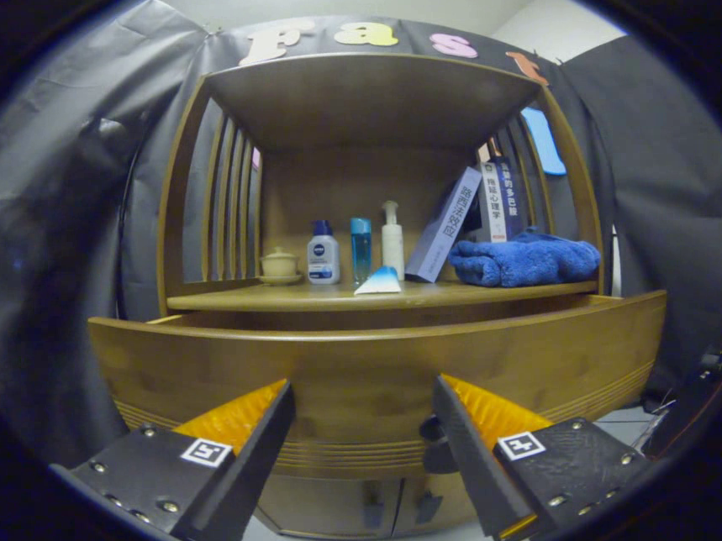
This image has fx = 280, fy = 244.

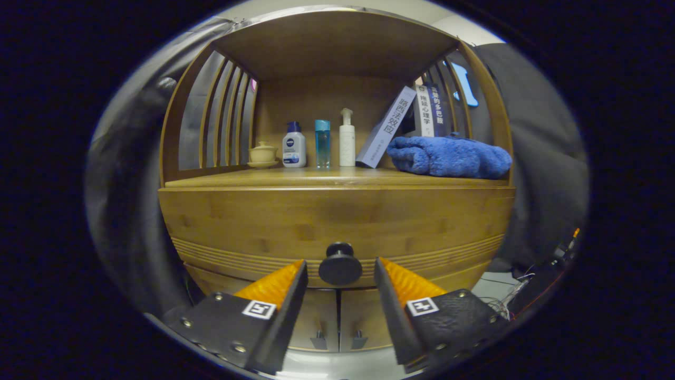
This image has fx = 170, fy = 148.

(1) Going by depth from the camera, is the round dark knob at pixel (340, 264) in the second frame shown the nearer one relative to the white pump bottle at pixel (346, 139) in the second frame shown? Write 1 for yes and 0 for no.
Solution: 1
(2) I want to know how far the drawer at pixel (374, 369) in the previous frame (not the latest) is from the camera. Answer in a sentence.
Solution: The distance between the lens and the drawer at pixel (374, 369) in the previous frame (not the latest) is 143 millimeters.
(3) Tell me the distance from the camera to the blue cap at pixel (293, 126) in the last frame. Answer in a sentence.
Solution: The blue cap at pixel (293, 126) in the last frame lies at roughly 398 millimeters from the camera.
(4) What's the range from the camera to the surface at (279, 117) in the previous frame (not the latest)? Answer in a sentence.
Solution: The camera's distance to the surface at (279, 117) in the previous frame (not the latest) comes out to 442 millimeters.
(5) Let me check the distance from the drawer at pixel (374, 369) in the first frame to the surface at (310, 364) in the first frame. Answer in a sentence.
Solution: Measured point to point, the drawer at pixel (374, 369) in the first frame and the surface at (310, 364) in the first frame are 36 millimeters apart.
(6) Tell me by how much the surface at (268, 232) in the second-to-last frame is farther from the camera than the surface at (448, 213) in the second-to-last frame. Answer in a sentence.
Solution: Seen from the camera, the surface at (268, 232) in the second-to-last frame lies further off than the surface at (448, 213) in the second-to-last frame by about 164 millimeters.
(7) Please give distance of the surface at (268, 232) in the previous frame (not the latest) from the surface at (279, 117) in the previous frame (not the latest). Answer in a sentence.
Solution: The real-world distance between the surface at (268, 232) in the previous frame (not the latest) and the surface at (279, 117) in the previous frame (not the latest) is approximately 300 millimeters.
